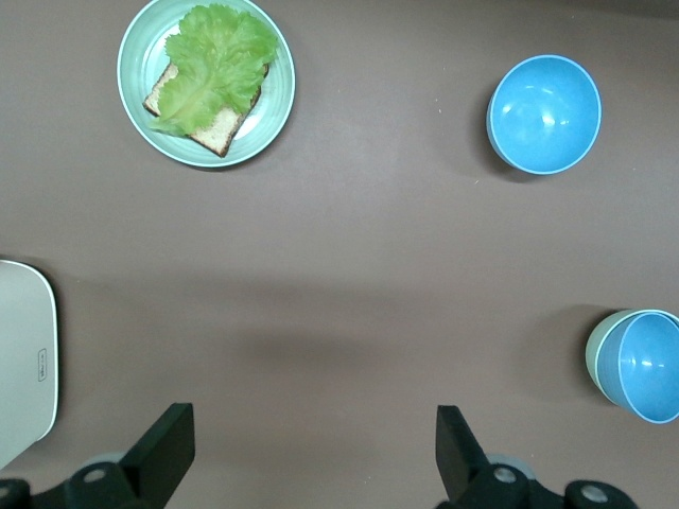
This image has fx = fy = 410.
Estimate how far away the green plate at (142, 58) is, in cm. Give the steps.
Actual size: about 19.8 cm
Edge pixels: (118, 83), (294, 83)
Size in pixels = 294 - 118 = 176 px
Distance = focal length * actual size / size in pixels = 410 * 19.8 / 176 = 46.1 cm
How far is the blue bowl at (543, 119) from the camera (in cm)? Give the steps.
Actual size: about 13.1 cm
Edge pixels: (496, 90), (594, 139)
Size in pixels = sqrt((594 - 496)^2 + (139 - 90)^2) = 110 px
Distance = focal length * actual size / size in pixels = 410 * 13.1 / 110 = 48.8 cm
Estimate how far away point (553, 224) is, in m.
0.546
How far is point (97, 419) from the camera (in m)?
0.537
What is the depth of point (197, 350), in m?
0.533
